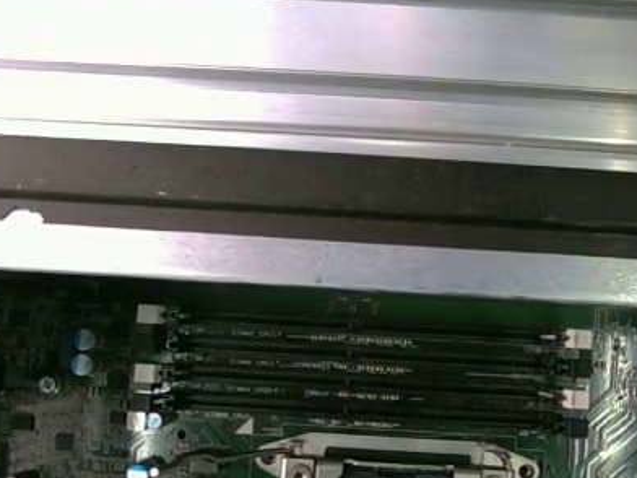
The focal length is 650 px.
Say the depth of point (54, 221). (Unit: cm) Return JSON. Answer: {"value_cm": 9}
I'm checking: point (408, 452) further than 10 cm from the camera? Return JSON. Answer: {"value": true}
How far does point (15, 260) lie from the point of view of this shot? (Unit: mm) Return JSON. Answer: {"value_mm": 93}
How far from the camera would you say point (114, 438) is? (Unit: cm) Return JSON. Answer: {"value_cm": 24}
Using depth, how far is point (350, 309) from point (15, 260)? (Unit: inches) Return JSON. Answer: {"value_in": 6}
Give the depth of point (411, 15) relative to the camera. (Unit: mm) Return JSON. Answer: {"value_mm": 271}
